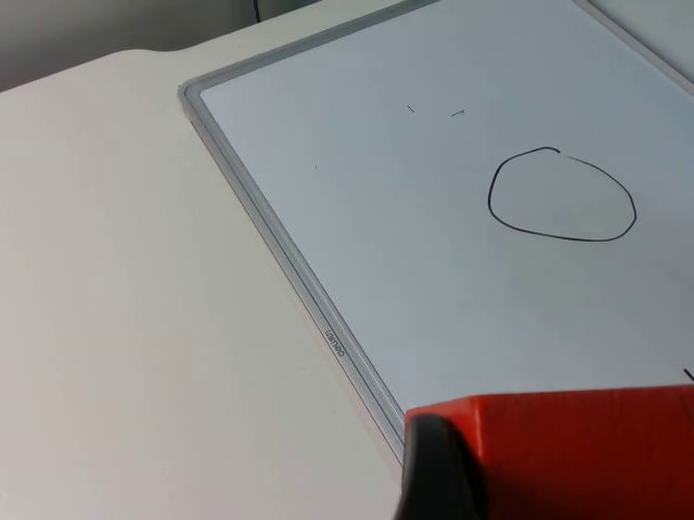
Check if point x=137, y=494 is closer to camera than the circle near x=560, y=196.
Yes.
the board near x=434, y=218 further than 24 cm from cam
Yes.
